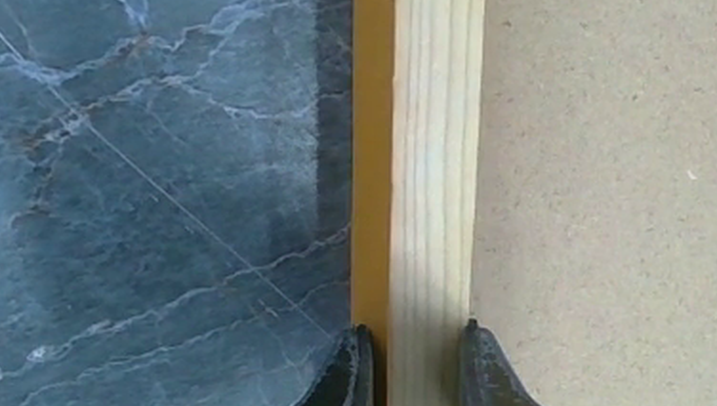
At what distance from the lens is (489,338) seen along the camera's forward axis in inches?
5.32

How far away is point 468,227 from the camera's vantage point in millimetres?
137

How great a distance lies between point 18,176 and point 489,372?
7.6 cm

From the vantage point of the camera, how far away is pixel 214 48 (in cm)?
13.4

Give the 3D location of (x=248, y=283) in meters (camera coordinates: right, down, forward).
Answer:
(-0.019, 0.014, 0.146)

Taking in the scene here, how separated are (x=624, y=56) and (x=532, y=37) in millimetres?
21

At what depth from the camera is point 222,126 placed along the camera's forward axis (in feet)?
0.451

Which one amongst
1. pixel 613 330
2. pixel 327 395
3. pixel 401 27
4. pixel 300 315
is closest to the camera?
pixel 327 395

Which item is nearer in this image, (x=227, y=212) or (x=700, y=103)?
(x=227, y=212)

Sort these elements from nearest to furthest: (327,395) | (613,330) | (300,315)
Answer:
(327,395) < (300,315) < (613,330)

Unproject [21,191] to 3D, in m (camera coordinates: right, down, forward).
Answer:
(-0.051, -0.002, 0.130)

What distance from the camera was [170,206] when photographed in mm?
138

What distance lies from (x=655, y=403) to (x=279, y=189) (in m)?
0.104

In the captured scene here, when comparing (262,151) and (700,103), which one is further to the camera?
(700,103)

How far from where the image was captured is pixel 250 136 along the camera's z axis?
0.140 meters

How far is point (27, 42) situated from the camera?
4.94 inches

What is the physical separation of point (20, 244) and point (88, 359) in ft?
0.073

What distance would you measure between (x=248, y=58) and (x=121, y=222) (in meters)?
0.033

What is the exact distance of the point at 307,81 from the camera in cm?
14.0

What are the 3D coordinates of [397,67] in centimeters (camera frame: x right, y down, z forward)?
(0.6, -2.1, 13.0)

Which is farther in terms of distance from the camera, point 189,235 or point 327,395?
point 189,235

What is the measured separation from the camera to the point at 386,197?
135 mm

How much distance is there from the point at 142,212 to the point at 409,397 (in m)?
0.056
